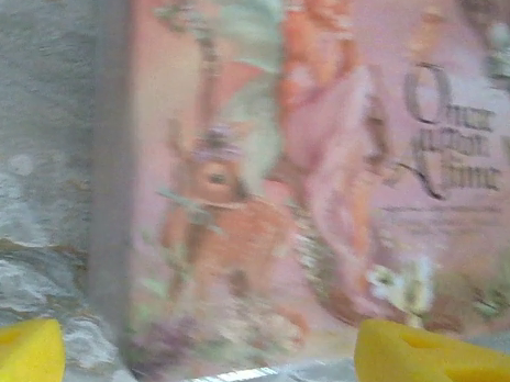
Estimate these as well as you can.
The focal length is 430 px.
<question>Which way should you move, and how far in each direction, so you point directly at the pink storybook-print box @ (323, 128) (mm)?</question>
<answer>right by 44; up by 19</answer>
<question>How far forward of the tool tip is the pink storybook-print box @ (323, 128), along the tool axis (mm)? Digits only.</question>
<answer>90</answer>
